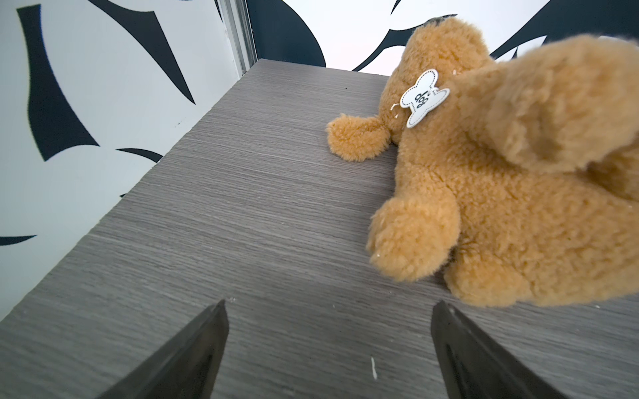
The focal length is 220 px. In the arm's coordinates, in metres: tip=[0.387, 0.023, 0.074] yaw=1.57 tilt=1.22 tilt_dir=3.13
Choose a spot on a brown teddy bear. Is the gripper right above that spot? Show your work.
Brown teddy bear: pixel (502, 207)
Going straight down, the gripper lands at: (321, 350)
Gap right in the image ≈ 0.104 m
Gap up in the image ≈ 0.054 m
Image right, in the arm's axes = (cos(yaw), sin(yaw)) = (cos(1.57), sin(1.57)) = (0.001, 1.000)
Image up, in the arm's axes = (-sin(yaw), cos(yaw)) = (-1.000, 0.001)
Move = gap right × image right + gap up × image up = 0.104 × (0.001, 1.000) + 0.054 × (-1.000, 0.001) = (-0.054, 0.104) m
Target = tip + move = (0.387, 0.023) + (-0.054, 0.104) = (0.333, 0.127) m
Distance to move = √((-0.054)² + 0.104²) = 0.117 m
Lined up (within 0.02 m)? 0.117 ≥ 0.02, so no
